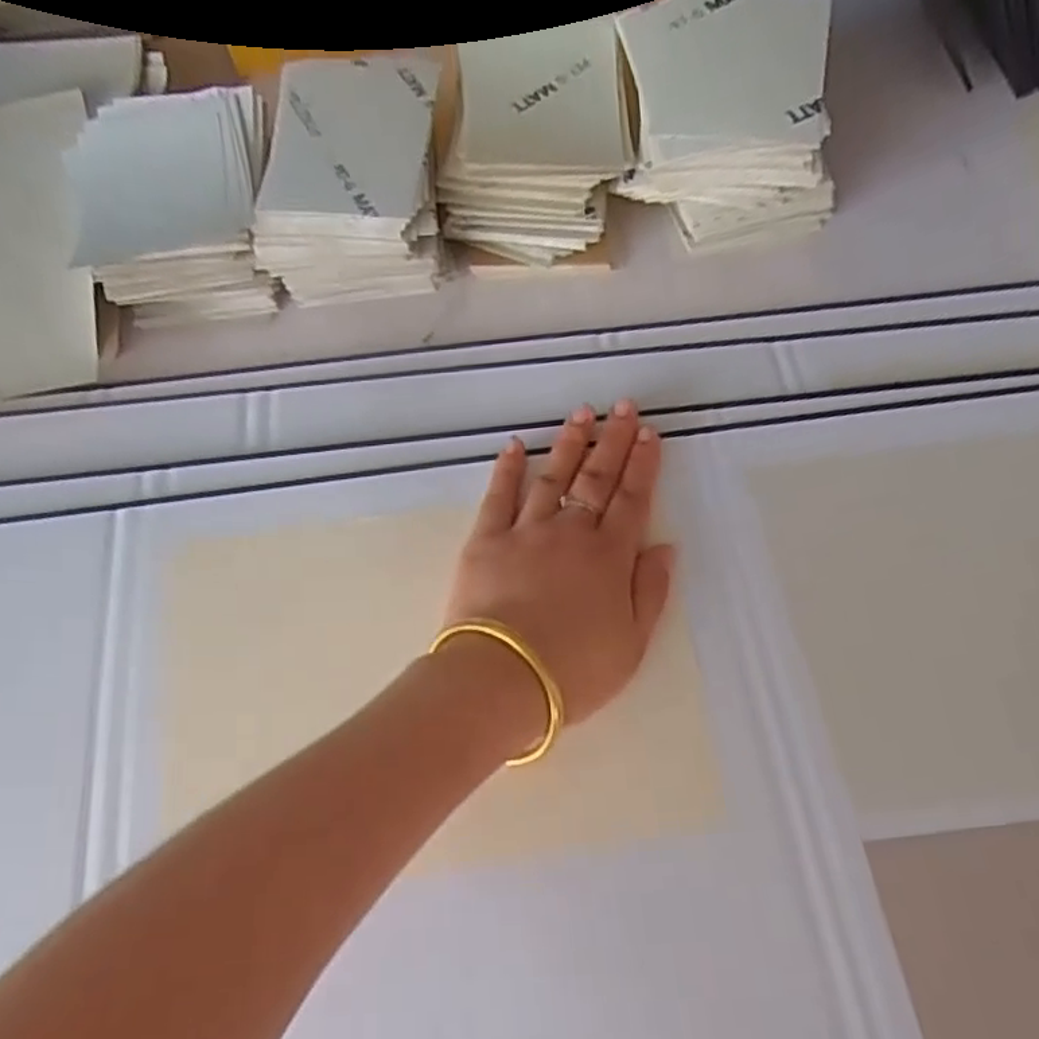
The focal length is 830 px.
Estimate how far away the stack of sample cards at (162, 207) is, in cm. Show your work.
Opposite edges: (174, 93), (174, 324)
Physical span ≈ 13.2 cm
Apparent span = 324 - 93 = 231 px
Depth = focal length · physical span / apparent span = 830 · 13.2 / 231 = 47.4 cm
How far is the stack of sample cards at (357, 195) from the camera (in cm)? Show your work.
Opposite edges: (347, 58), (347, 303)
Physical span ≈ 13.8 cm
Apparent span = 303 - 58 = 245 px
Depth = focal length · physical span / apparent span = 830 · 13.8 / 245 = 46.8 cm
